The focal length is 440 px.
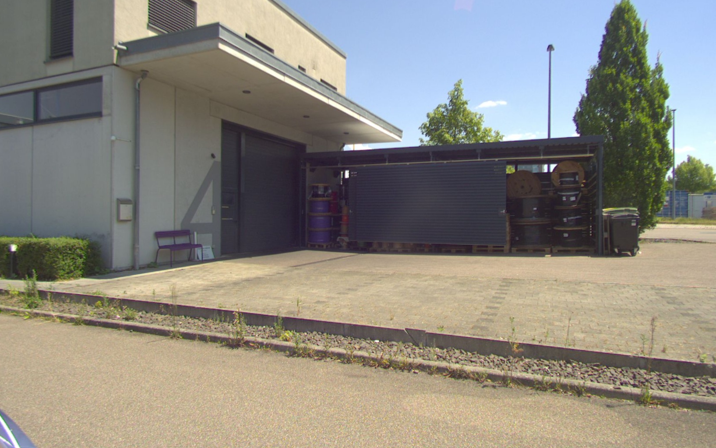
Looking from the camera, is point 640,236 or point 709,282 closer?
point 709,282

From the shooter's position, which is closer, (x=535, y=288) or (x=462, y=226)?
(x=535, y=288)

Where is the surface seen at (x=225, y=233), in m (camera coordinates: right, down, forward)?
(-4.29, 0.31, 14.13)

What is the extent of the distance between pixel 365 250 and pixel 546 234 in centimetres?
673

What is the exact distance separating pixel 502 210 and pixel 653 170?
21.9 feet

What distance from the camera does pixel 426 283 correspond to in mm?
8484

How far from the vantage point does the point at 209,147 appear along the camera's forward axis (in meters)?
12.9

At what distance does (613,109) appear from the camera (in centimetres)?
1685

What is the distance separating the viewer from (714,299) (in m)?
6.60

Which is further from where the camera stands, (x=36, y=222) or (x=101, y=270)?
(x=36, y=222)

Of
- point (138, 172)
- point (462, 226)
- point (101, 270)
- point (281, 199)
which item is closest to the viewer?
point (101, 270)

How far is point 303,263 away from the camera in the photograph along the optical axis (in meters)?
12.6

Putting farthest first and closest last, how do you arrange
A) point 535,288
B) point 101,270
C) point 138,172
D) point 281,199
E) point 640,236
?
point 281,199 > point 640,236 > point 138,172 > point 101,270 > point 535,288

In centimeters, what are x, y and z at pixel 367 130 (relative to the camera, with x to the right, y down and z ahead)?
(37, -360, 1732)

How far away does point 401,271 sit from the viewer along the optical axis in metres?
10.4

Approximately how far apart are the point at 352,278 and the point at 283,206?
28.8ft

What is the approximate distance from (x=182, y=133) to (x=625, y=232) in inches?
506

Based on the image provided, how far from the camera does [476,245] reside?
14635 millimetres

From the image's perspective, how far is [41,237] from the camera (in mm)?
10957

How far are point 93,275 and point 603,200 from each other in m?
13.7

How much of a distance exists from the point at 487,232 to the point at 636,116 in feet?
24.8

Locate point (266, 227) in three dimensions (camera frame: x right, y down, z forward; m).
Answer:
(-3.41, 0.13, 16.22)

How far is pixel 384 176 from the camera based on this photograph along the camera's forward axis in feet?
52.2
